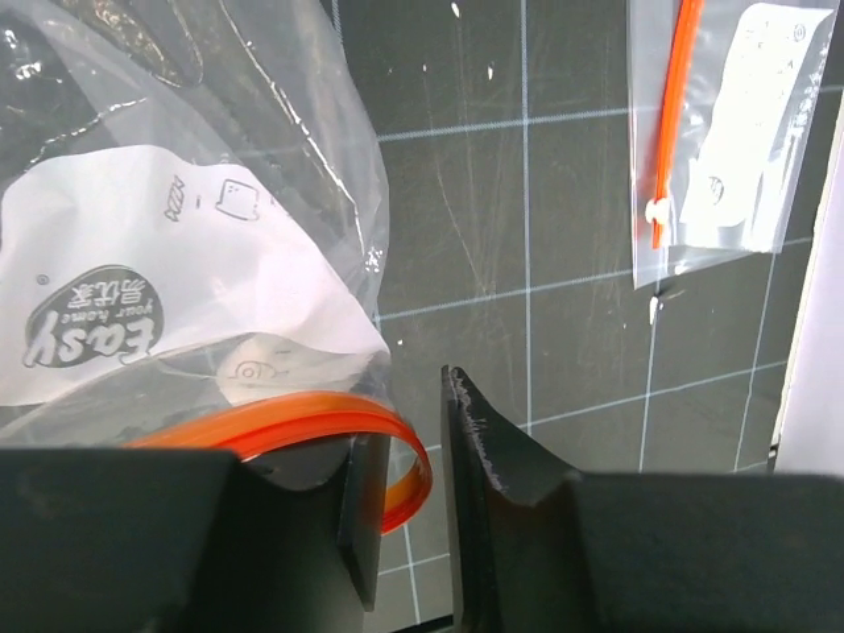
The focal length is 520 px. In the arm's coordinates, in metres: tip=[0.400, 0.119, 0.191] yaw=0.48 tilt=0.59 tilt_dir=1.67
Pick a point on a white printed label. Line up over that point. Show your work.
White printed label: pixel (774, 33)
Where the gripper would land: (350, 256)
Offset right in the image ≈ 0.274 m
Offset up in the image ≈ 0.132 m
Image right, in the arm's axes = (cos(yaw), sin(yaw)) = (cos(0.48), sin(0.48)) = (0.887, 0.462)
Image up, in the arm's axes = (-sin(yaw), cos(yaw)) = (-0.462, 0.887)
Move = offset right × image right + offset up × image up = 0.274 × (0.887, 0.462) + 0.132 × (-0.462, 0.887) = (0.182, 0.244) m
New position = tip + move = (0.400, 0.119) + (0.182, 0.244) = (0.582, 0.363) m
Distance to move = √(0.182² + 0.244²) = 0.304 m
Lined up before moving (within 0.02 m)? 0.304 ≥ 0.02, so no
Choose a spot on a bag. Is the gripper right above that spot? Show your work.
Bag: pixel (716, 152)
Where the gripper would land: (350, 256)
Offset right in the image ≈ 0.249 m
Offset up in the image ≈ 0.060 m
Image right, in the arm's axes = (cos(yaw), sin(yaw)) = (cos(0.48), sin(0.48)) = (0.887, 0.462)
Image up, in the arm's axes = (-sin(yaw), cos(yaw)) = (-0.462, 0.887)
Move = offset right × image right + offset up × image up = 0.249 × (0.887, 0.462) + 0.060 × (-0.462, 0.887) = (0.193, 0.168) m
New position = tip + move = (0.400, 0.119) + (0.193, 0.168) = (0.593, 0.287) m
Distance to move = √(0.193² + 0.168²) = 0.256 m
Lined up (within 0.02 m)? 0.256 ≥ 0.02, so no
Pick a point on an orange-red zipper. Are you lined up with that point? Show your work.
Orange-red zipper: pixel (673, 121)
Where the gripper would land: (350, 256)
Offset right in the image ≈ 0.210 m
Offset up in the image ≈ 0.079 m
Image right, in the arm's axes = (cos(yaw), sin(yaw)) = (cos(0.48), sin(0.48)) = (0.887, 0.462)
Image up, in the arm's axes = (-sin(yaw), cos(yaw)) = (-0.462, 0.887)
Move = offset right × image right + offset up × image up = 0.210 × (0.887, 0.462) + 0.079 × (-0.462, 0.887) = (0.150, 0.167) m
New position = tip + move = (0.400, 0.119) + (0.150, 0.167) = (0.550, 0.286) m
Distance to move = √(0.150² + 0.167²) = 0.224 m
Lined up (within 0.02 m)? 0.224 ≥ 0.02, so no
